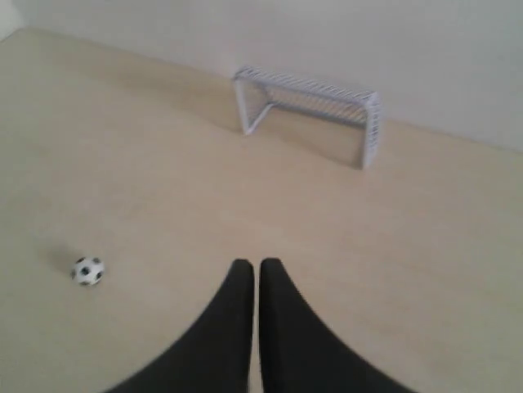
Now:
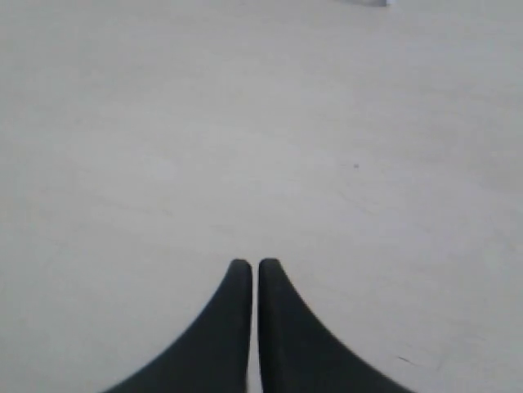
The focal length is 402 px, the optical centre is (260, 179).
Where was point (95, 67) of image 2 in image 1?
[123, 188]
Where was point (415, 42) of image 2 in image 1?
[393, 209]
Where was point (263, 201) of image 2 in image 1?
hidden
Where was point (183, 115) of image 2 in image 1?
[186, 248]
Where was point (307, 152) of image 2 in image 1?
hidden
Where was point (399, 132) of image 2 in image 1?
[363, 299]
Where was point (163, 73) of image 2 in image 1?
[178, 203]
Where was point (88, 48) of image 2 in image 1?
[121, 168]
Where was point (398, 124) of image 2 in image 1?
[364, 291]
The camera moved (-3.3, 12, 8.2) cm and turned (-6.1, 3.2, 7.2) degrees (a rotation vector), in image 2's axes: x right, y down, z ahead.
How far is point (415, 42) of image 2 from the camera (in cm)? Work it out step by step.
In image 1: (393, 209)
Lens distortion: small
Corrected for the turn = (393, 209) rotated by (6.1, -3.2, -7.2) degrees = (369, 151)
Disparity in y = 151 - 42 = 109 px
Pixels from centre = 151 - 179 = -28 px
Depth = (focal length * move down - pixels from centre * move ahead) / disparity = (402 * 12 - (-28) * 8.2) / 109 = (4824 - (-229.6)) / 109 = 5053.6 / 109 = 46.4 cm
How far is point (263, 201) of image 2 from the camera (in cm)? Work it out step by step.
In image 1: hidden, so can't triangulate
Depth by eye ~ 37.8 cm
